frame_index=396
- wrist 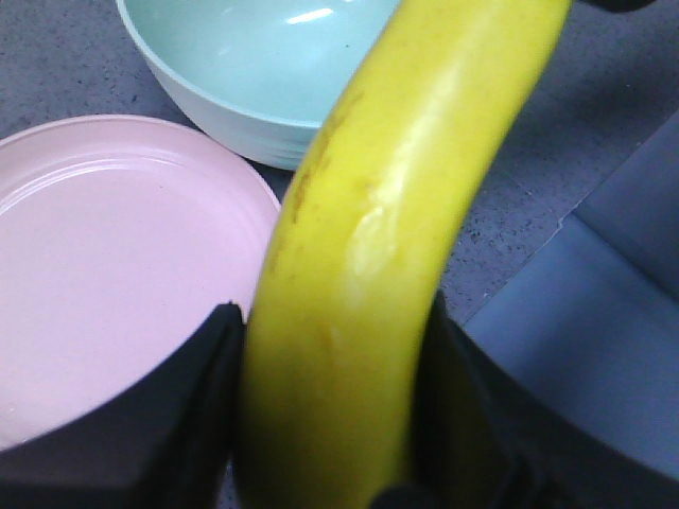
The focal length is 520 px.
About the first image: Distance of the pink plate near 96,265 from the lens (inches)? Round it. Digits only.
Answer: 11
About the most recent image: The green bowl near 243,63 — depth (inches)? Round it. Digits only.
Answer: 13
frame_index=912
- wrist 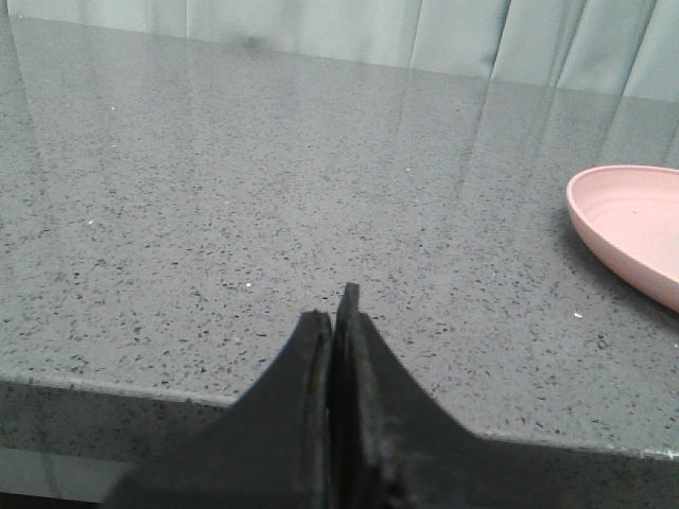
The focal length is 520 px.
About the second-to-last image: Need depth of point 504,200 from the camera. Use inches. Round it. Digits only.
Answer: 13
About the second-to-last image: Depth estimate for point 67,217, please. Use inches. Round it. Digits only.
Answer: 11
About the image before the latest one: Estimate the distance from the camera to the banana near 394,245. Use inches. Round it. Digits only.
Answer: 4
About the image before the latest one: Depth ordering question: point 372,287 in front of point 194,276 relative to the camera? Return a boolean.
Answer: true
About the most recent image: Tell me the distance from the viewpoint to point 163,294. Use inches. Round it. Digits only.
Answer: 9
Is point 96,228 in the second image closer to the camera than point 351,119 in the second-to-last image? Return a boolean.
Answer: false
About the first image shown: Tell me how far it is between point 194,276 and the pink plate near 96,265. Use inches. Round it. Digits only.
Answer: 2
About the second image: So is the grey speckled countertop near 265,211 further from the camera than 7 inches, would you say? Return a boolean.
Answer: true
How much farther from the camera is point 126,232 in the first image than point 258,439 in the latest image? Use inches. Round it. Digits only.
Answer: 9
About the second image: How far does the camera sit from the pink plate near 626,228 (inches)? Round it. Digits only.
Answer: 13
